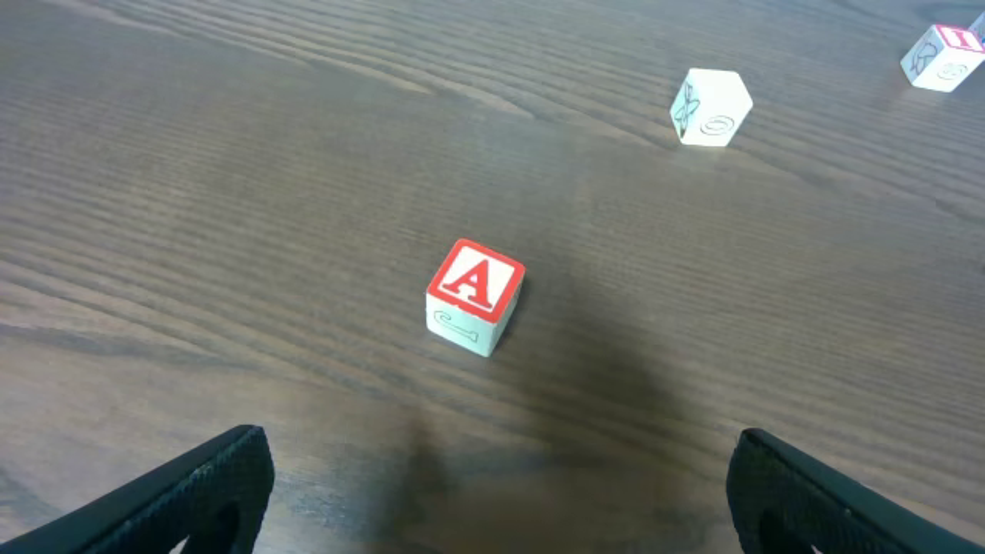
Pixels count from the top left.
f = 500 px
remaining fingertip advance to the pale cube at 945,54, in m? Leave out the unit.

0.295

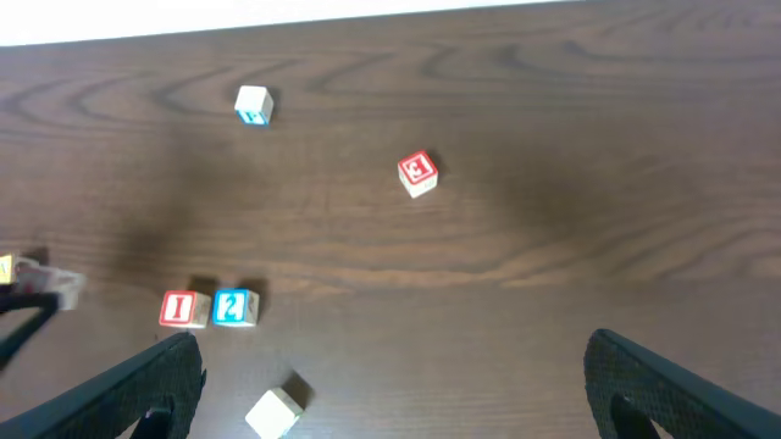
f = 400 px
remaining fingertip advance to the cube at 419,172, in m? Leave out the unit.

0.298

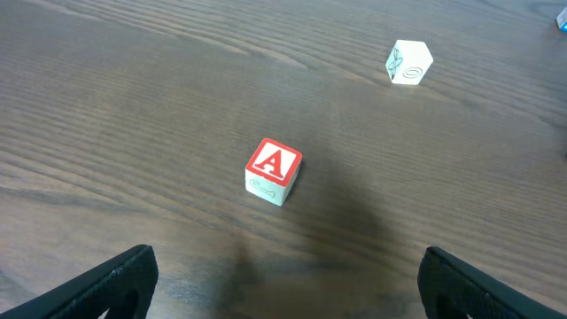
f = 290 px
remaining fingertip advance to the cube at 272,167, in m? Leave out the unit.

0.095

